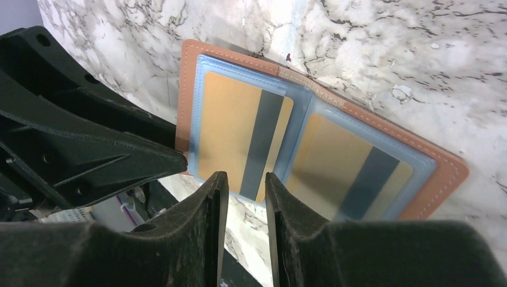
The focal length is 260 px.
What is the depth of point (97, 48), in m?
0.326
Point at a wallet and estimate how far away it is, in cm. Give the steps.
Position in the image: (265, 122)
Edges: (178, 106), (453, 190)
Size in pixels = √((453 - 178)² + (190 - 106)²) = 288 px
True size ≈ 15.5 cm
Distance from the camera = focal length · true size / size in pixels = 260 · 15.5 / 288 = 14.0 cm
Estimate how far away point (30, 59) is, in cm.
15.5
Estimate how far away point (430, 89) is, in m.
0.106
